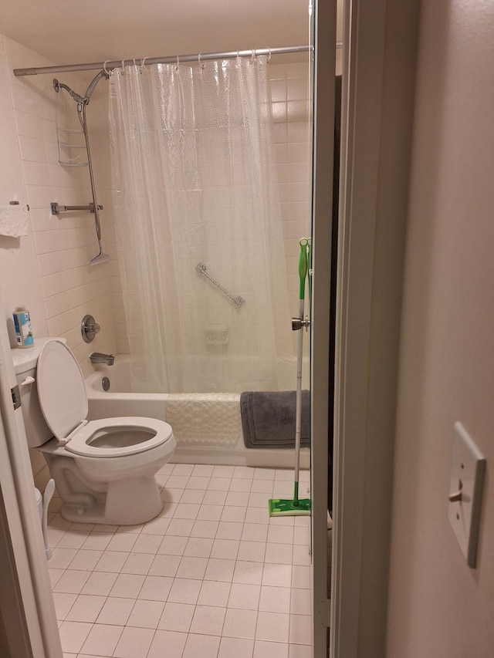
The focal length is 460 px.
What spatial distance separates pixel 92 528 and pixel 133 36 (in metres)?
2.40

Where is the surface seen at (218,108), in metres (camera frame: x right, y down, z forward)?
(-0.15, -1.15, 2.42)

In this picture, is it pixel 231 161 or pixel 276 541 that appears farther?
pixel 231 161

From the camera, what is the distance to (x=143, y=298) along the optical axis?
8.79 ft

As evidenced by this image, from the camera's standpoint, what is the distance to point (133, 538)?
213cm

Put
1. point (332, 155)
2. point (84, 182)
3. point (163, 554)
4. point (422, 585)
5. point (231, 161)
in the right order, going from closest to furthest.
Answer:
point (422, 585) < point (332, 155) < point (163, 554) < point (231, 161) < point (84, 182)

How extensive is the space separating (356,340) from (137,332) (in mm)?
2203

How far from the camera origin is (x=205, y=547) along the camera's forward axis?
80.7 inches

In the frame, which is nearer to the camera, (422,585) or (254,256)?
(422,585)

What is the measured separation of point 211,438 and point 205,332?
62 centimetres

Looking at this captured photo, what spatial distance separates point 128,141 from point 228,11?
2.67ft

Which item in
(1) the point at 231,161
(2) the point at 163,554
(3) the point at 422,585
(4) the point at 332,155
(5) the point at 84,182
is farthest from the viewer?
(5) the point at 84,182

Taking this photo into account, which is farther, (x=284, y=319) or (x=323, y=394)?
(x=284, y=319)

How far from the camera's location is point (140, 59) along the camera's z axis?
2361 mm

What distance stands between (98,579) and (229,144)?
2141mm

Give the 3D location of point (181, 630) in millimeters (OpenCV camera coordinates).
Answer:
(-233, 1078, 1650)

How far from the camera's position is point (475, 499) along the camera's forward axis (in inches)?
17.1

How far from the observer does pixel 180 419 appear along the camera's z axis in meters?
2.62

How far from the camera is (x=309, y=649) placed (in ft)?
5.10

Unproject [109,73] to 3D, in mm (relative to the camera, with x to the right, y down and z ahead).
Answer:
(-722, -1340, 2424)

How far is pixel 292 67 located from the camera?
9.04 ft

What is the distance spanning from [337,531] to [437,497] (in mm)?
332

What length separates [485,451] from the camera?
416mm
